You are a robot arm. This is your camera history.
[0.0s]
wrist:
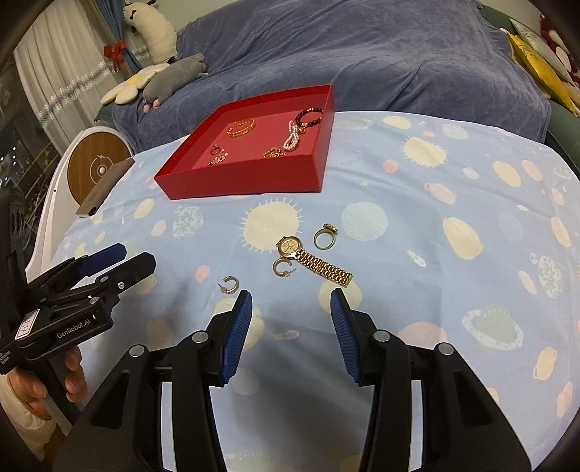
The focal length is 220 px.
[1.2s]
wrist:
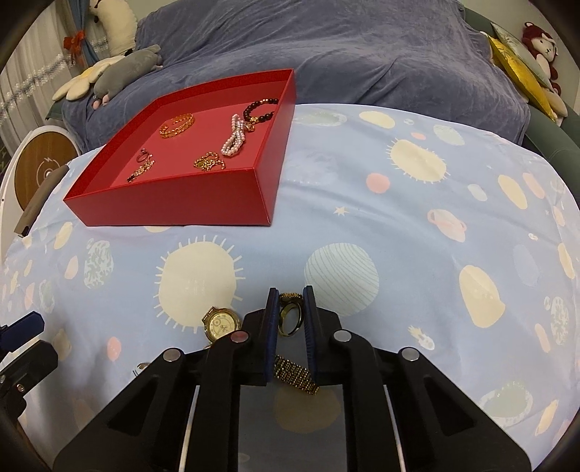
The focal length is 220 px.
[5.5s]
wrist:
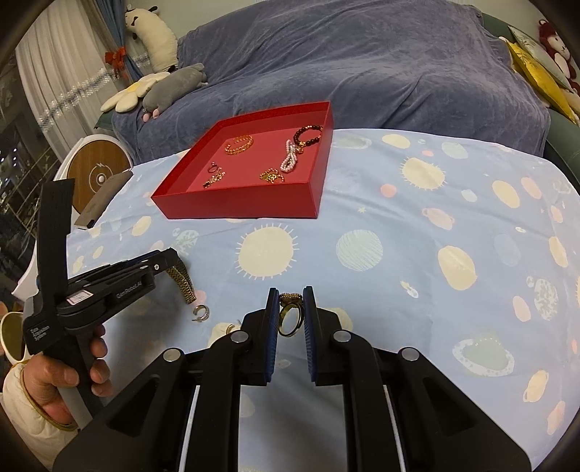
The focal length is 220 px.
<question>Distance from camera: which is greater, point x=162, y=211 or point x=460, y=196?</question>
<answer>Point x=162, y=211</answer>
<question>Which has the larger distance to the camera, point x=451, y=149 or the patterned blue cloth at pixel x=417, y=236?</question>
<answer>Point x=451, y=149</answer>
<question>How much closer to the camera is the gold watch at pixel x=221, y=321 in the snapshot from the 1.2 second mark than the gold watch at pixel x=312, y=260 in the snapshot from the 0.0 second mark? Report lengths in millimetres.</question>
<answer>76 mm</answer>
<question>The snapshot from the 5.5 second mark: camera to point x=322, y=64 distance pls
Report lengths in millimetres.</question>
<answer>743 mm</answer>
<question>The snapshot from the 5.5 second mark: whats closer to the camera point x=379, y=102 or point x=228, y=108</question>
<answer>Point x=379, y=102</answer>
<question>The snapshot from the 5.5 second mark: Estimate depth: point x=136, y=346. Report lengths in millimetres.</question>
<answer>187 mm</answer>
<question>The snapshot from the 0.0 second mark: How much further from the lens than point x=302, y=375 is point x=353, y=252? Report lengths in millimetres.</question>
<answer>52 mm</answer>
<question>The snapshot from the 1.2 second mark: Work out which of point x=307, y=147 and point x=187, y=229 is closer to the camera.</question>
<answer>Point x=187, y=229</answer>
